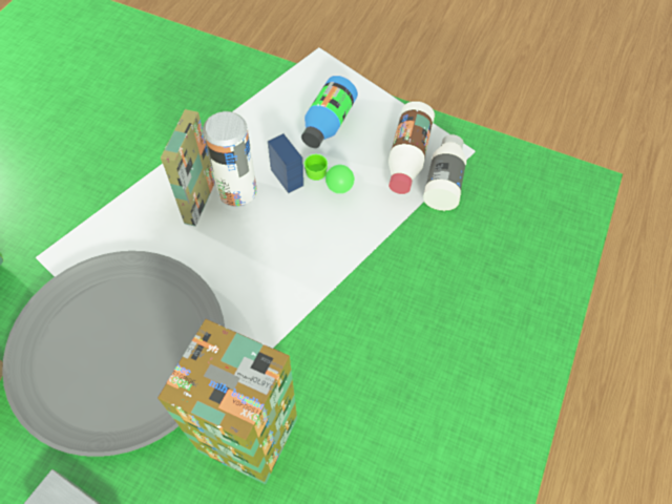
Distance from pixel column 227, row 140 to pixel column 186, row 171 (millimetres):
65 mm
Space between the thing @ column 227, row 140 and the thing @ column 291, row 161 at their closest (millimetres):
30 mm
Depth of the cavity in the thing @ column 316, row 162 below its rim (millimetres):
18 mm
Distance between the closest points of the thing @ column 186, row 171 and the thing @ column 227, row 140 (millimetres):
8 mm
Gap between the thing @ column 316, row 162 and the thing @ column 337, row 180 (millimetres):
6 mm
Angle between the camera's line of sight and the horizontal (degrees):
60 degrees
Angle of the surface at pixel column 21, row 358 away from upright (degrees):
60 degrees
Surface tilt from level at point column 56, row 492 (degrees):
0 degrees
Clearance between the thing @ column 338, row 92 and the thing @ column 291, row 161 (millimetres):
33 mm
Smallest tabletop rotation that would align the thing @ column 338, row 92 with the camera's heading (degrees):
22 degrees
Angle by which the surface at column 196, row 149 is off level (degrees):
90 degrees
